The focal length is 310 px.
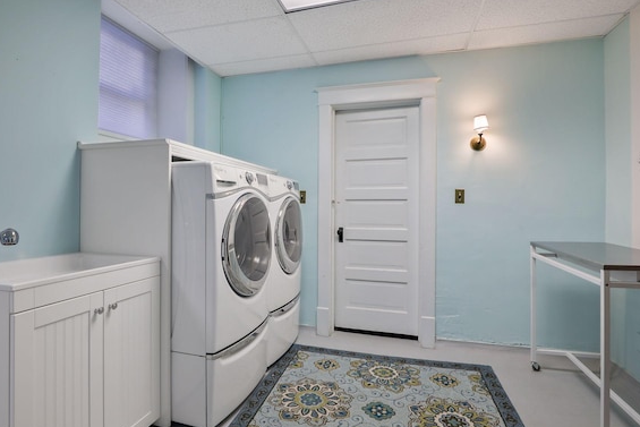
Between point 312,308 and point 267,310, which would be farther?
point 312,308

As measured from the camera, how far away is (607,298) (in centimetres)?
136

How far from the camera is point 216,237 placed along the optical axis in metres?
1.50

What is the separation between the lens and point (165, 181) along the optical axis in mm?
1542

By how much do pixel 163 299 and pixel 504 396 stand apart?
1.98m

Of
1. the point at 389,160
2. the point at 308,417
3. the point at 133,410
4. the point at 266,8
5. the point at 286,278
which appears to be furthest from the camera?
the point at 389,160

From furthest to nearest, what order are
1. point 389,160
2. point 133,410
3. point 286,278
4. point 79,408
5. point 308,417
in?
point 389,160
point 286,278
point 308,417
point 133,410
point 79,408

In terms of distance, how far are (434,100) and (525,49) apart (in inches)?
29.0

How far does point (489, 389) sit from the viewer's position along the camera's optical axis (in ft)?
6.35

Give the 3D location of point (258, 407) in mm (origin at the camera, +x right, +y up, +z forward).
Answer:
(-340, -1065, 1724)

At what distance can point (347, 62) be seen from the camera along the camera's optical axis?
2.74 metres

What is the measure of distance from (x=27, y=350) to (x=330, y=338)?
6.92 ft

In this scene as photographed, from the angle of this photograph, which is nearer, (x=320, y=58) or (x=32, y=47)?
(x=32, y=47)

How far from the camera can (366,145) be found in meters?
2.82

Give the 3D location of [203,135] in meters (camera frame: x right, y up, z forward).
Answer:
(-1.07, 0.71, 2.83)

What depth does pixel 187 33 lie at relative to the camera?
2.24 m

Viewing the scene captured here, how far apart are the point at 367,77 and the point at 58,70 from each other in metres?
2.13

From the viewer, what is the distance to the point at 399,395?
1862 millimetres

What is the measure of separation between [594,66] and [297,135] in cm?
230

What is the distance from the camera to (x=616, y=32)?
7.24 ft

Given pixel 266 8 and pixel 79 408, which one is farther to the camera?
pixel 266 8

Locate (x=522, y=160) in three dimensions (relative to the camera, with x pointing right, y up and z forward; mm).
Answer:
(1550, 409, 2464)

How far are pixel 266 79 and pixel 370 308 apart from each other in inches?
90.7
